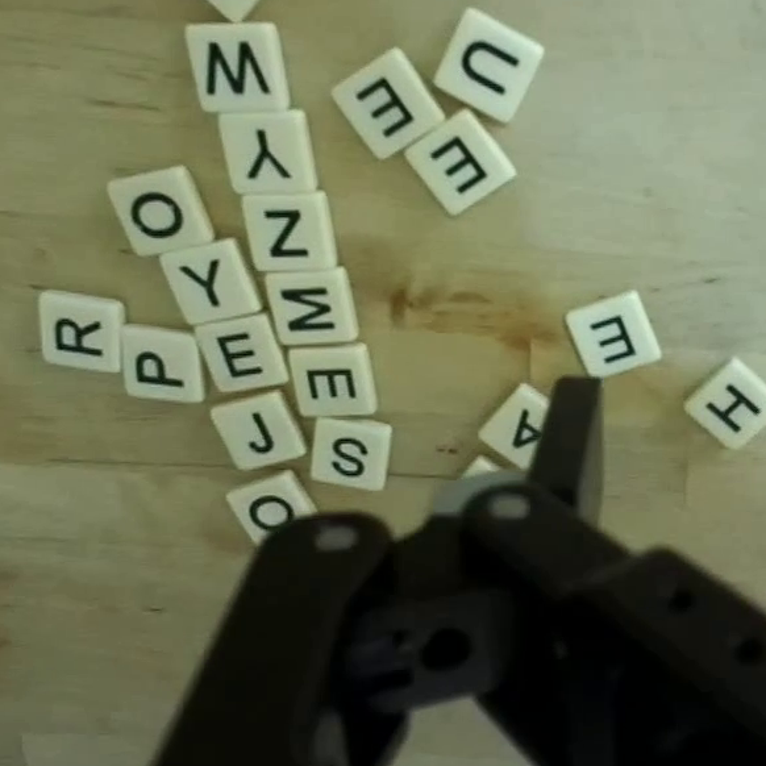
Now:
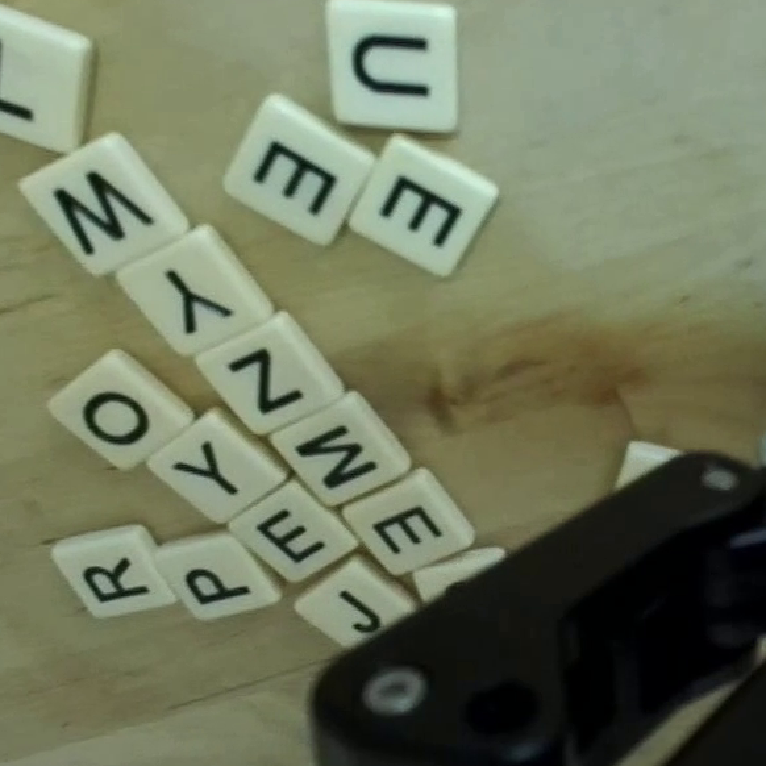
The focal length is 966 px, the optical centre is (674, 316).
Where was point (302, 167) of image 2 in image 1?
[393, 102]
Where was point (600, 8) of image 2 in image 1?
[635, 90]
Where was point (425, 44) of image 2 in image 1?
[517, 62]
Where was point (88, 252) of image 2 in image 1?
[210, 92]
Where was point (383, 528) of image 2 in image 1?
[314, 376]
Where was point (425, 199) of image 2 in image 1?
[466, 158]
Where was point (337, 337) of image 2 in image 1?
[351, 225]
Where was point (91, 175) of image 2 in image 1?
[242, 43]
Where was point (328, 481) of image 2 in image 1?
[291, 324]
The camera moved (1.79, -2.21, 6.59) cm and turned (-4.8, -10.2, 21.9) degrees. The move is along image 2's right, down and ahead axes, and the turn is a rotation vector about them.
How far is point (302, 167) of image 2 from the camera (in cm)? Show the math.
In image 1: (393, 102)
Lens distortion: small
With the camera's turn undone = (393, 102) rotated by (4.8, 10.2, -21.9) degrees = (493, 114)
Disparity in x = 493 - 302 = 191 px
Pixels from centre = 493 - 674 = -181 px
Depth = (focal length * move right - pixels from centre * move ahead) / disparity = (966 * 1.79 - (-181) * 6.59) / 191 = (1729.14 - (-1192.79)) / 191 = 2921.93 / 191 = 15.3 cm
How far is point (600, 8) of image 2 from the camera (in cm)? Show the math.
In image 1: (635, 90)
Lens distortion: small
With the camera's turn undone = (635, 90) rotated by (4.8, 10.2, -21.9) degrees = (705, 3)
Disparity in x = 705 - 600 = 105 px
Pixels from centre = 705 - 674 = 31 px
Depth = (focal length * move right - pixels from centre * move ahead) / disparity = (966 * 1.79 - 31 * 6.59) / 105 = (1729.14 - 204.29) / 105 = 1524.85 / 105 = 14.5 cm
